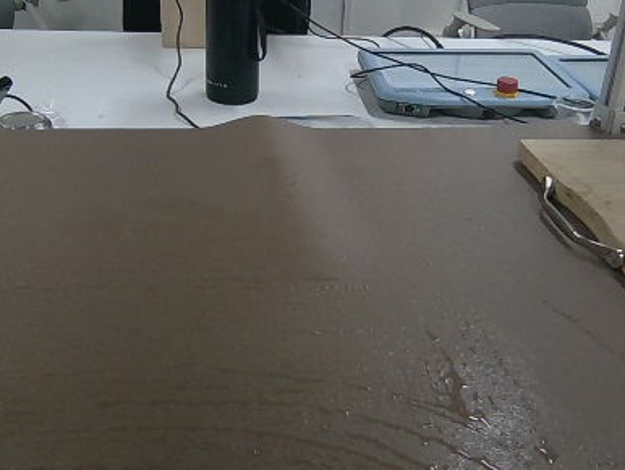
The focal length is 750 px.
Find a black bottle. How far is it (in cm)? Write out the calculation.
Location: (235, 29)
Opposite edges: (206, 13), (261, 13)
Apparent size = 261 - 206 = 55 px
Actual size ≈ 7.0 cm
Distance from the camera = focal length · actual size / apparent size = 750 · 7.0 / 55 = 95.5 cm
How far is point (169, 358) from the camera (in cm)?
37.9
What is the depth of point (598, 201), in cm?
53.6
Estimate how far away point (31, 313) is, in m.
0.405
